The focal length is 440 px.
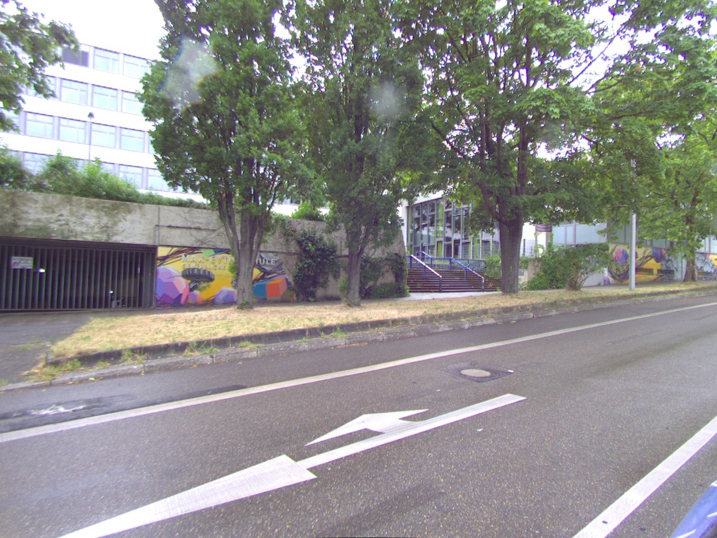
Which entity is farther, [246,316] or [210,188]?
[210,188]

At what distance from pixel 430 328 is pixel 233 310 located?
224 inches

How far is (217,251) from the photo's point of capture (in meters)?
18.4

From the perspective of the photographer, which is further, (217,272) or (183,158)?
(217,272)

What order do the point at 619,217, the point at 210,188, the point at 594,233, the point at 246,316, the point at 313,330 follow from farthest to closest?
the point at 594,233 → the point at 619,217 → the point at 210,188 → the point at 246,316 → the point at 313,330

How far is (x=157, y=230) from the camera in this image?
17.4 m

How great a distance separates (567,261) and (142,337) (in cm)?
1673

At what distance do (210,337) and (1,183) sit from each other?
513 inches

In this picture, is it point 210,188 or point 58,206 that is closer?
point 210,188

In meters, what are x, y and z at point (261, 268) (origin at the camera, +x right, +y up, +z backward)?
(-4.19, 0.02, -19.31)

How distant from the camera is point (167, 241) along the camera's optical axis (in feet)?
57.2

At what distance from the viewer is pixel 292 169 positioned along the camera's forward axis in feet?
38.2

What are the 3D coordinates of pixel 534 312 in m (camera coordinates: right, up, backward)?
(5.26, -1.25, -13.19)

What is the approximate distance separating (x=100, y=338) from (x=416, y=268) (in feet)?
77.6

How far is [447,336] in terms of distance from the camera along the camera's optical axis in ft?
31.9

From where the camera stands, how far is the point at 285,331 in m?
8.63

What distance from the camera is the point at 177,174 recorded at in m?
12.5

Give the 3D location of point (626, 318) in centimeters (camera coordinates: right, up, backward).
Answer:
(773, -136, -1268)

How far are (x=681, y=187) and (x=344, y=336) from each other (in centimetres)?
2319

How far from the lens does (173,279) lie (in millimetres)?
17568

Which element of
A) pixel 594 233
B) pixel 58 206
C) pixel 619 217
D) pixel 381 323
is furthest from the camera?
pixel 594 233

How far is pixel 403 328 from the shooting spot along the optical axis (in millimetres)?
9877

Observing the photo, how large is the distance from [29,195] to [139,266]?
164 inches
